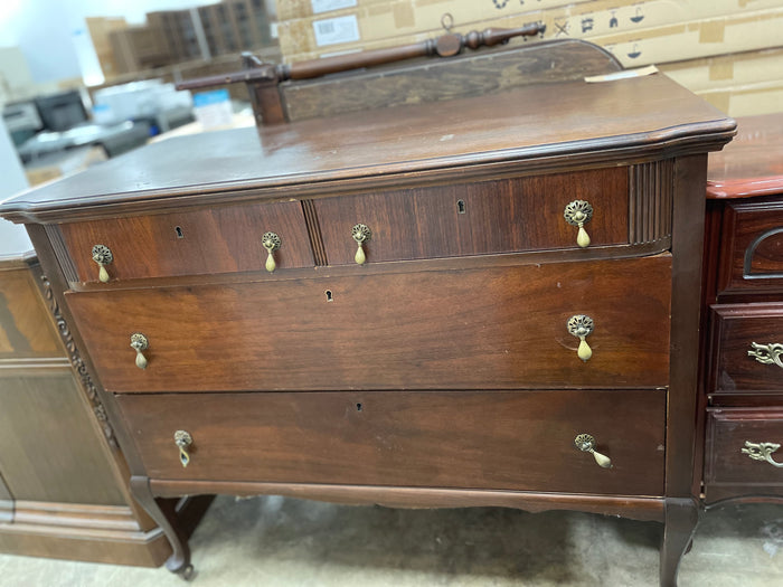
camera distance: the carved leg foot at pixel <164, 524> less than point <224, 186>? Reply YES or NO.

NO

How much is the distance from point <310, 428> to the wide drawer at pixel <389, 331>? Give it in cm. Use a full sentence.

The estimated distance from the wide drawer at pixel <389, 331> to point <310, 428> is 26.7 cm.

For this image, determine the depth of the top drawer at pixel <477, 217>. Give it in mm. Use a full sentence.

In camera coordinates, the top drawer at pixel <477, 217> has a depth of 1176 mm.

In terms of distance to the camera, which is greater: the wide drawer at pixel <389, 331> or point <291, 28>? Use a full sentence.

Comparing point <291, 28> and the wide drawer at pixel <389, 331>, the more distant object is point <291, 28>.

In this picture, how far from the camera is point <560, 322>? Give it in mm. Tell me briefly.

From the lens, point <560, 322> is about 1219 mm away.

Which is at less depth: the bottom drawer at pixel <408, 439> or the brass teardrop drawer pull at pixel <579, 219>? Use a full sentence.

Between the brass teardrop drawer pull at pixel <579, 219> and the bottom drawer at pixel <408, 439>, the nearer to the camera turns out to be the brass teardrop drawer pull.

